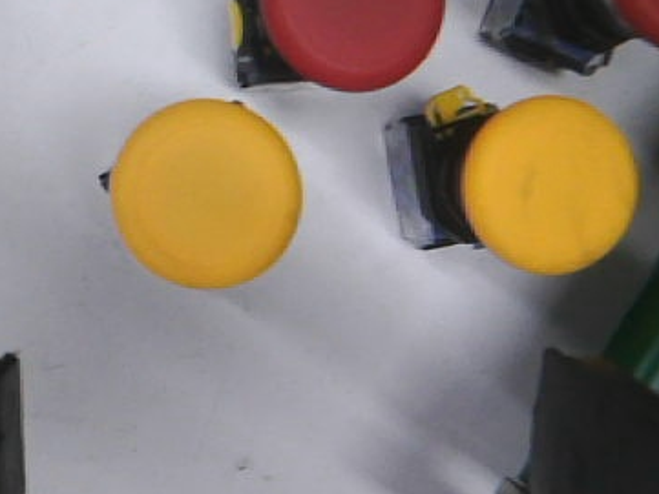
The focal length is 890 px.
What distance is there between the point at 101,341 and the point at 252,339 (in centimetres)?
4.3

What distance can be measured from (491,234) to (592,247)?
0.073 feet

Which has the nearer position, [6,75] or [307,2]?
[307,2]

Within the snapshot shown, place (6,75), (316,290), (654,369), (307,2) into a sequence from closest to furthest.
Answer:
(307,2) < (654,369) < (6,75) < (316,290)

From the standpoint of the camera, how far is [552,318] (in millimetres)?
277

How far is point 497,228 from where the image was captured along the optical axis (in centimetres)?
19.1

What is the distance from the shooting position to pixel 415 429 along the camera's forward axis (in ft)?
0.89

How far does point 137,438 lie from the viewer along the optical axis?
0.833 ft

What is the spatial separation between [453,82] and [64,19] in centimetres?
11.2

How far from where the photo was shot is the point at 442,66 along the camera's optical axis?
262 mm

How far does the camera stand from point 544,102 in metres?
0.19

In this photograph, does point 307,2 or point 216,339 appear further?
point 216,339

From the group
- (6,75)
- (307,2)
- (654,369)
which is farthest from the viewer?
(6,75)

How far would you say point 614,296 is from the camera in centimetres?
28.0

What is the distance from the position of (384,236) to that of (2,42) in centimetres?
12.0

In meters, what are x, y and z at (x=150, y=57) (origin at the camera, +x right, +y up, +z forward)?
(-0.050, 0.053, 0.244)

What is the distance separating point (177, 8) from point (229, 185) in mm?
90

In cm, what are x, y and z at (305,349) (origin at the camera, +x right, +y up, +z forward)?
(-0.7, -3.0, 26.2)

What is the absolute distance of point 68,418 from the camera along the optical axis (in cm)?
24.9

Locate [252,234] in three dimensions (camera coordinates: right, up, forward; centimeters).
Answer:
(-1.5, 0.3, 17.8)

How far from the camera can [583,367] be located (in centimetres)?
11.3

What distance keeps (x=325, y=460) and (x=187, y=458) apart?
0.133 feet
